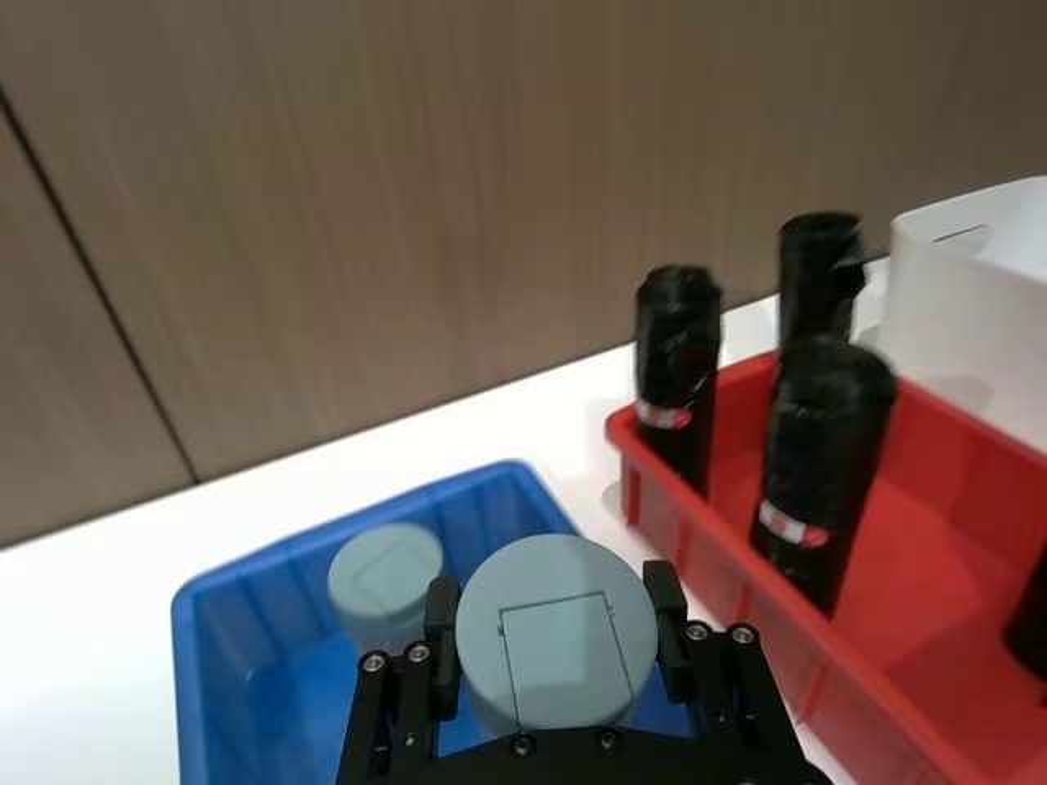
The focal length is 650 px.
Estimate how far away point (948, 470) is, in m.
0.362
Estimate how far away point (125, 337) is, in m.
0.390
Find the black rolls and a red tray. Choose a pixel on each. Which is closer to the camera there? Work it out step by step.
Black rolls: at (815, 426), depth ≈ 22.9 cm
Red tray: at (949, 540), depth ≈ 36.3 cm
Depths: 22.9 < 36.3
Closer to the camera: black rolls
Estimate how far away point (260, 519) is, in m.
0.425
